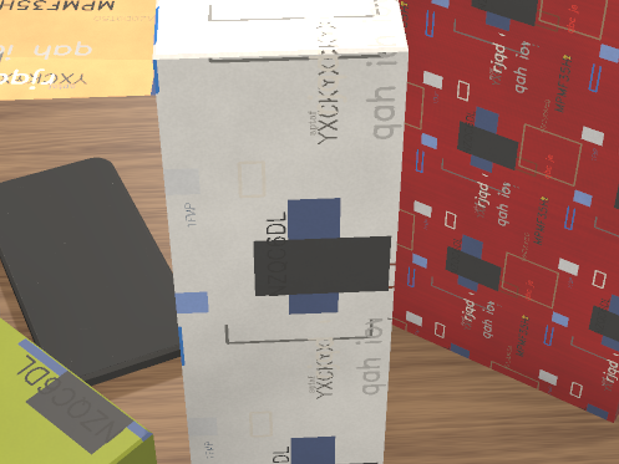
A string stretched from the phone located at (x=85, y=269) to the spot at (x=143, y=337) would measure 0.058 m.
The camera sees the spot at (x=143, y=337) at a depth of 0.608 m.
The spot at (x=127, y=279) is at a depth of 0.637 m.
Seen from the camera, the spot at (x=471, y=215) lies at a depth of 0.552 m.
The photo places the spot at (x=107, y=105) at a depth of 0.760 m.
